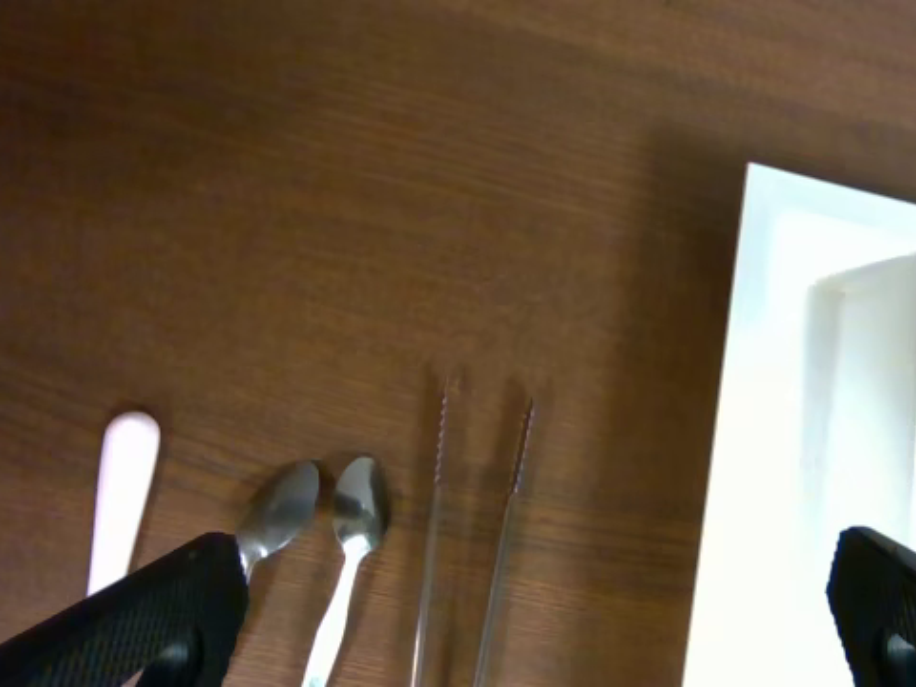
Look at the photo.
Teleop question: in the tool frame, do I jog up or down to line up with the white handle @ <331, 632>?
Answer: It's down.
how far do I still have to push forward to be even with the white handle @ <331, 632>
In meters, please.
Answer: About 0.114 meters.
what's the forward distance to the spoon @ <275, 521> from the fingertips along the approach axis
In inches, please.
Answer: It's 5.2 inches.
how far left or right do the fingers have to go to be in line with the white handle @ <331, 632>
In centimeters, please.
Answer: 9.1 centimeters left or so.
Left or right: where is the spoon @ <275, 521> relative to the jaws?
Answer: I'm going with left.
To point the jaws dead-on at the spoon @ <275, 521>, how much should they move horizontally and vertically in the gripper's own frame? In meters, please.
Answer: Move the gripper 0.114 meters left and 0.112 meters down.
